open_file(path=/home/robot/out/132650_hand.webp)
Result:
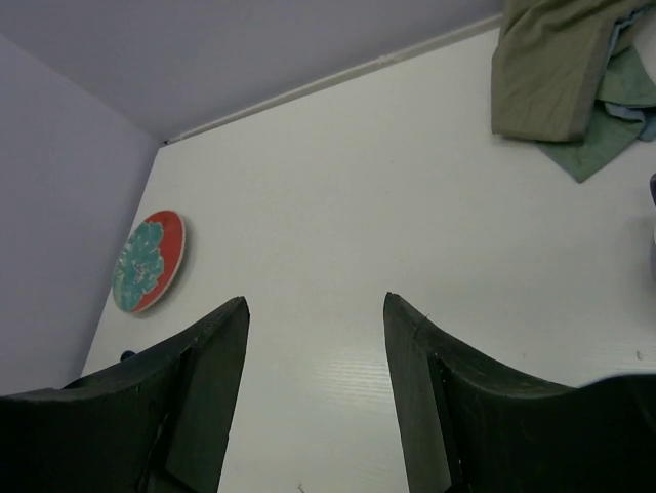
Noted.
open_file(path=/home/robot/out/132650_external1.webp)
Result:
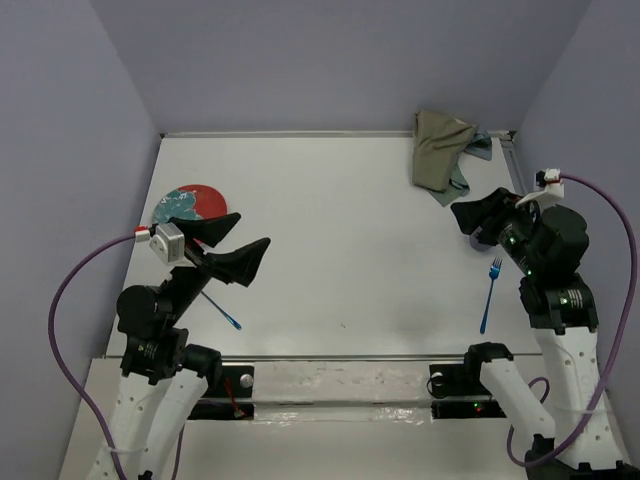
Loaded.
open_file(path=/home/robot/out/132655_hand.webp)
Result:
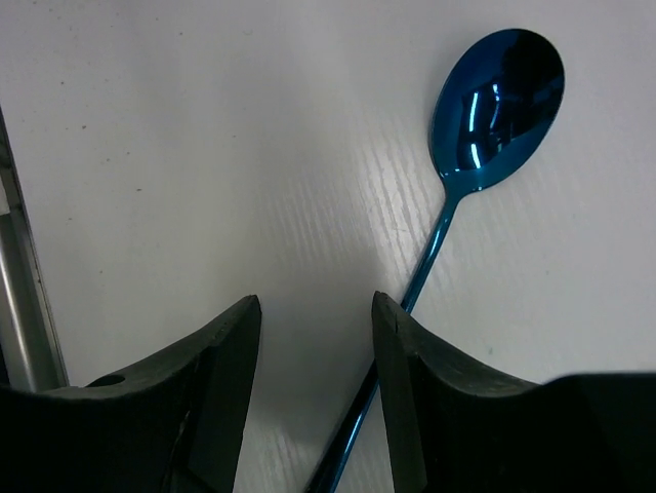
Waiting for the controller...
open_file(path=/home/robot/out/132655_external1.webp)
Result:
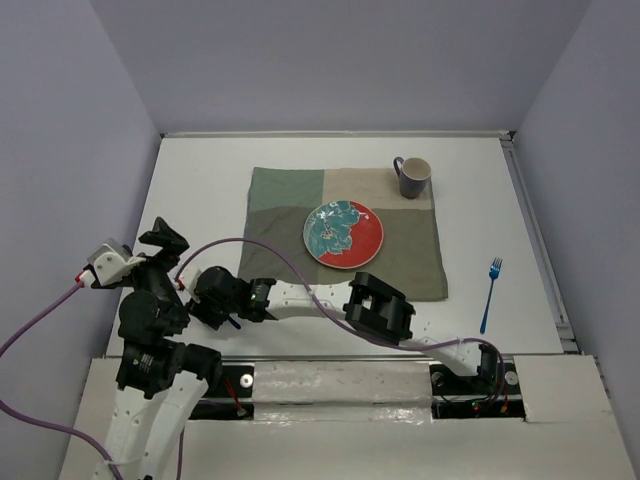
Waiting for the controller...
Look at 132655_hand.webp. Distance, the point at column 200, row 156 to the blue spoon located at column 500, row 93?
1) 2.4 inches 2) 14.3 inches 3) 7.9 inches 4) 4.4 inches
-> 4
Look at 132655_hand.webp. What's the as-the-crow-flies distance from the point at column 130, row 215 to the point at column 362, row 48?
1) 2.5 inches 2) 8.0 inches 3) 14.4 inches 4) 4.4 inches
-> 4
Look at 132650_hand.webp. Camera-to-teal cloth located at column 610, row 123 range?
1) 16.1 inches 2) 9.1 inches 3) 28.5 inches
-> 1
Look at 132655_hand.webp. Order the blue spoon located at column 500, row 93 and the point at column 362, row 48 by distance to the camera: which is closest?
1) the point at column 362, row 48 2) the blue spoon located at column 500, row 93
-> 2
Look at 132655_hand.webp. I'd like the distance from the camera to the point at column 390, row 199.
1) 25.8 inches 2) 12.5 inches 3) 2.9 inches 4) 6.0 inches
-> 4
